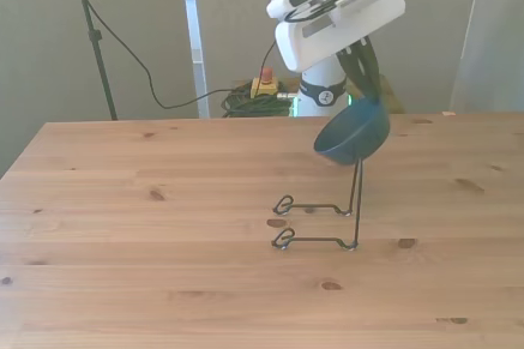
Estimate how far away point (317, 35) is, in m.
0.650
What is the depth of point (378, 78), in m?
0.695
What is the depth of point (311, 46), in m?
0.649
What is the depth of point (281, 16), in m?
0.636
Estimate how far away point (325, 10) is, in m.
0.650
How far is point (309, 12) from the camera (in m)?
0.633
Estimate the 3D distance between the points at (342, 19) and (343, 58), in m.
0.054
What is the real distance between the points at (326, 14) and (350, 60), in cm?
7.4
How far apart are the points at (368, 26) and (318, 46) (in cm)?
8.4
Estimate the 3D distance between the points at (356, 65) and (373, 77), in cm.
3.3
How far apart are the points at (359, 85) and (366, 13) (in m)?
0.103
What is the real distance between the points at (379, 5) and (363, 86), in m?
0.117
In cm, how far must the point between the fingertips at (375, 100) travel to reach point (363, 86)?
3.3
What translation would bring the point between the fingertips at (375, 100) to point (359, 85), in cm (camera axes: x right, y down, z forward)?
-2.7, -2.1, -0.8
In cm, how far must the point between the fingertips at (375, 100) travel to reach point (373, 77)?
3.7
